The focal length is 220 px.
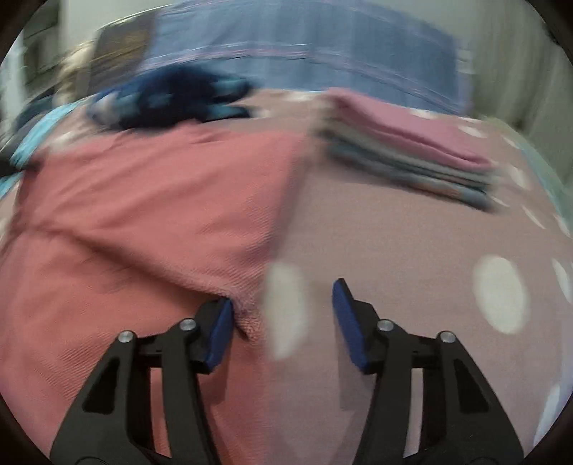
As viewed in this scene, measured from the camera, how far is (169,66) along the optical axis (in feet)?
0.654

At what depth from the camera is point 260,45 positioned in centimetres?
60.5

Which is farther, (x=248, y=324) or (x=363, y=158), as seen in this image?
(x=363, y=158)

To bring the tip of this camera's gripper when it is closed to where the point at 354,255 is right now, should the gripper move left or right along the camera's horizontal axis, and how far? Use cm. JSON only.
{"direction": "right", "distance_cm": 4.1}

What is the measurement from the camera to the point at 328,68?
628 mm

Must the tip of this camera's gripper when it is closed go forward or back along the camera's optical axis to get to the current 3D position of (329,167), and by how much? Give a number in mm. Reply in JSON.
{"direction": "forward", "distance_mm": 65}

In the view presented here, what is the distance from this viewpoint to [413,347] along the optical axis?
6.6cm

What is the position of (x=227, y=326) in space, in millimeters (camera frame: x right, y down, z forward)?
(-26, 44, 87)

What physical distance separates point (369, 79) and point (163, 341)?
2.937 ft

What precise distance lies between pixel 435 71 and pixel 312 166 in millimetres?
970

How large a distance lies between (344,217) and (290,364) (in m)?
0.105

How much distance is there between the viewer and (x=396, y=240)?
144 millimetres

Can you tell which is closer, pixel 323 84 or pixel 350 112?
pixel 350 112

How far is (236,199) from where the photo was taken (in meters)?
0.147

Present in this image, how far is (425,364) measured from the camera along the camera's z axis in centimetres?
6.1

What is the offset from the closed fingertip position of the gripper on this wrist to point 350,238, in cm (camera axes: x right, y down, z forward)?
(4.1, -2.9, 1.5)

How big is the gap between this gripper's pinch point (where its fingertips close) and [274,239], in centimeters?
3.1

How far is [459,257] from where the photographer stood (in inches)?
5.22

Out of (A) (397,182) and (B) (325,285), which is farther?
(A) (397,182)

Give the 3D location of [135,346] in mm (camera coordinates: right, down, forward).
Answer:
(-58, 46, 59)

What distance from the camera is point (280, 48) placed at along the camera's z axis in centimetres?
60.6

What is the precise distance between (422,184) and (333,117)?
0.339ft

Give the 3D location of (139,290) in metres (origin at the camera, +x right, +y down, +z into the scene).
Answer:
(-0.090, 0.039, 0.108)

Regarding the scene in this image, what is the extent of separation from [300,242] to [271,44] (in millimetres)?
829

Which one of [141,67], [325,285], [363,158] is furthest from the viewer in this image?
[141,67]

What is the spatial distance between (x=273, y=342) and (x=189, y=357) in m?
0.049

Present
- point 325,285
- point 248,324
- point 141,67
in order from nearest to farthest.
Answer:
1. point 248,324
2. point 325,285
3. point 141,67
